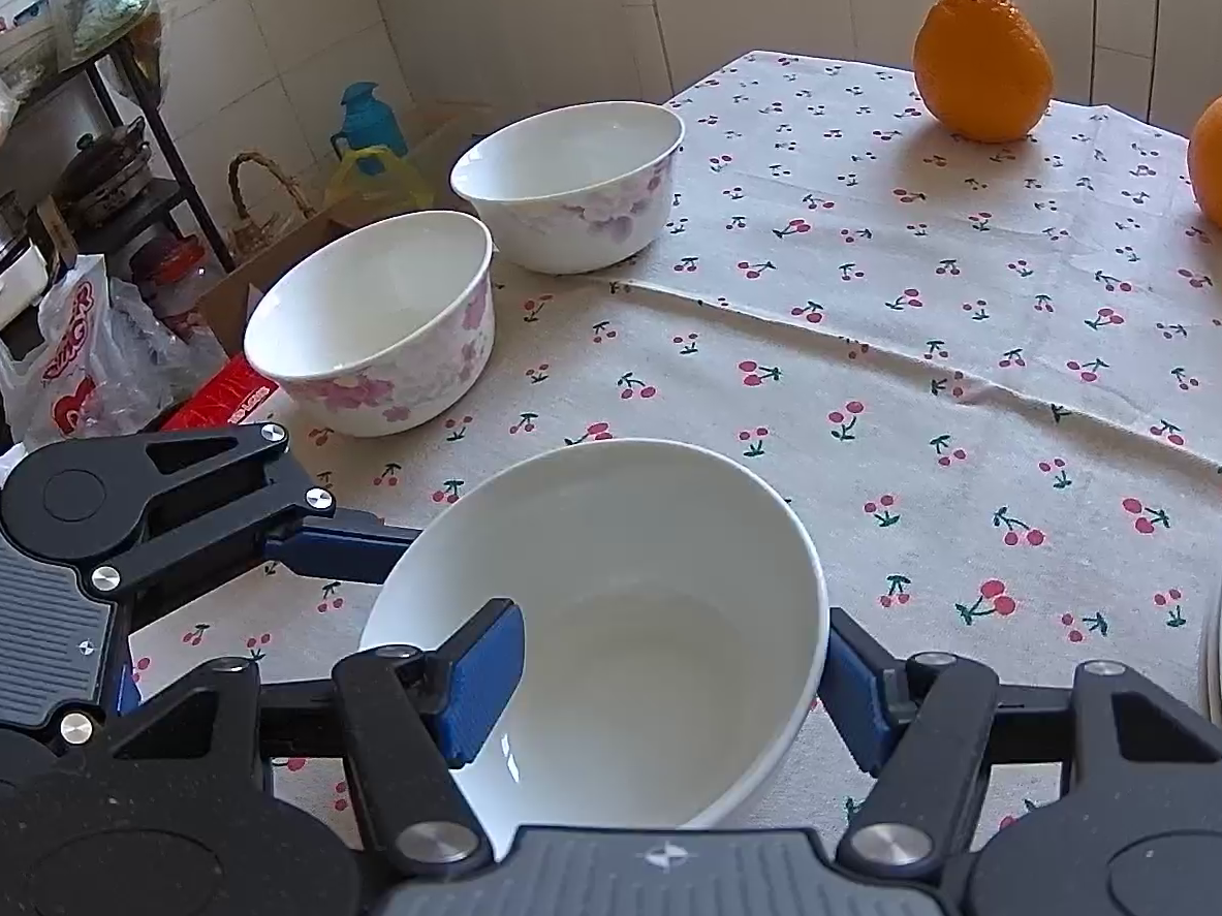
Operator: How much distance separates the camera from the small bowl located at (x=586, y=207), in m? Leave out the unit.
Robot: 0.309
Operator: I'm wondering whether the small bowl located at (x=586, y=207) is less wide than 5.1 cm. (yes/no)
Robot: no
